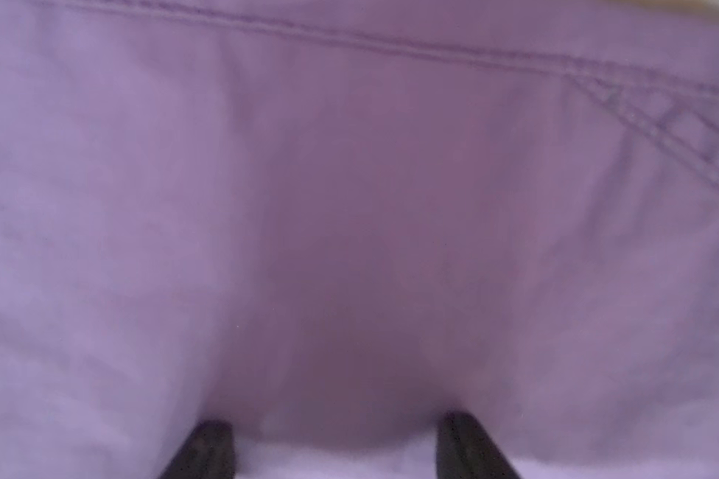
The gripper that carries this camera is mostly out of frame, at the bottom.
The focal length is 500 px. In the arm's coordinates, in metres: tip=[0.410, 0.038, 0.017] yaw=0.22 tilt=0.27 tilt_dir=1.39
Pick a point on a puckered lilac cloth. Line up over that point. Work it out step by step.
Puckered lilac cloth: pixel (52, 184)
Spot straight below the gripper: (327, 457)
Error right in the image ≈ -0.046 m
Error up in the image ≈ 0.051 m
Image right, in the arm's axes = (cos(yaw), sin(yaw)) = (cos(0.22), sin(0.22)) = (0.976, 0.218)
Image up, in the arm's axes = (-sin(yaw), cos(yaw)) = (-0.218, 0.976)
Move = error right × image right + error up × image up = -0.046 × (0.976, 0.218) + 0.051 × (-0.218, 0.976) = (-0.056, 0.040) m
New position = tip + move = (0.410, 0.038) + (-0.056, 0.040) = (0.354, 0.078) m
Length of the move = √((-0.056)² + 0.040²) = 0.069 m
Lined up before the move (within 0.02 m)? 0.069 ≥ 0.02, so no
